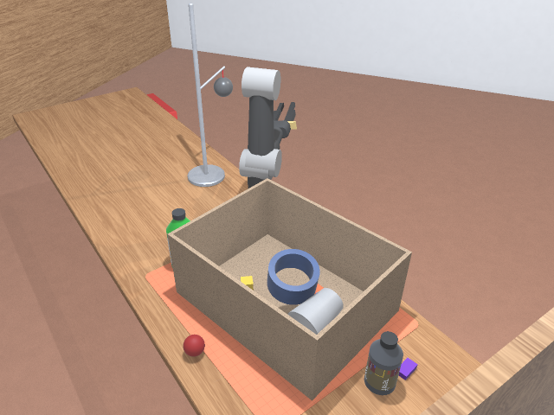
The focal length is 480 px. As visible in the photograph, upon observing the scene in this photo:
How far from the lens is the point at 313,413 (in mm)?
867

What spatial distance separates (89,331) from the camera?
1.91 meters

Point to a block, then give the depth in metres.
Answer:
(407, 368), 0.931 metres

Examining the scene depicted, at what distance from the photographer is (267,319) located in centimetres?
87.0

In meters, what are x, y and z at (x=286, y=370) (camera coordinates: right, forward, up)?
(0.017, 0.904, -0.305)

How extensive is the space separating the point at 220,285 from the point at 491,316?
58.08 inches

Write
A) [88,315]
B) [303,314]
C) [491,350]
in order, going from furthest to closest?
[88,315]
[491,350]
[303,314]

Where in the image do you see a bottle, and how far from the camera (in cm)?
(383, 364), 84.8 cm

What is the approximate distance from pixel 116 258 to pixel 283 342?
1.777ft

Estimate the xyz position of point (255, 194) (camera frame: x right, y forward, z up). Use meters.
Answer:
(-0.051, 1.163, 0.032)

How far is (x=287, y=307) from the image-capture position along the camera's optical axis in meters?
1.07

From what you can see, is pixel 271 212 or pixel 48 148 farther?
pixel 48 148

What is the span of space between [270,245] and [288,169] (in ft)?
5.67

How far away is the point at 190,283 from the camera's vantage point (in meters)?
1.03

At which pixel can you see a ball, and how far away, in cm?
[194, 345], 93.7 cm

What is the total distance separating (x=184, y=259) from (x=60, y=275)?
1.42m

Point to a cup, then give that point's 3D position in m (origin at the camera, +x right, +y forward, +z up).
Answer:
(318, 310), at (0.076, 0.895, -0.191)

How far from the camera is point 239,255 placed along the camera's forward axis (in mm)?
1204

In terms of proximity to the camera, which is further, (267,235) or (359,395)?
(267,235)

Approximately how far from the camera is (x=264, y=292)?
1.10 m

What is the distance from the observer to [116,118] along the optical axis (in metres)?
1.85
